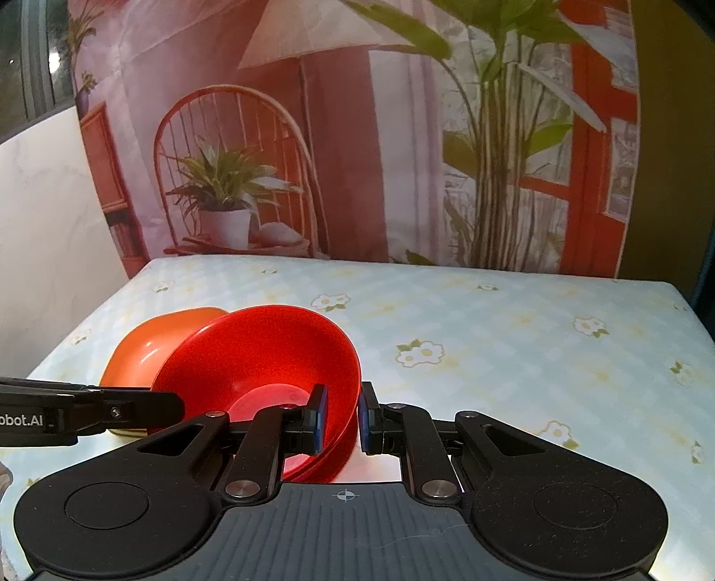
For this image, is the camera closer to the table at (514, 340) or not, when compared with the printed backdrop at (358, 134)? yes
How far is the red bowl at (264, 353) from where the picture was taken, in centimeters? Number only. 19.3
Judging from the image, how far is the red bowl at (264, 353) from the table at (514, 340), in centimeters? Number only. 24.6
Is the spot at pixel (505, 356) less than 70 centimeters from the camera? yes
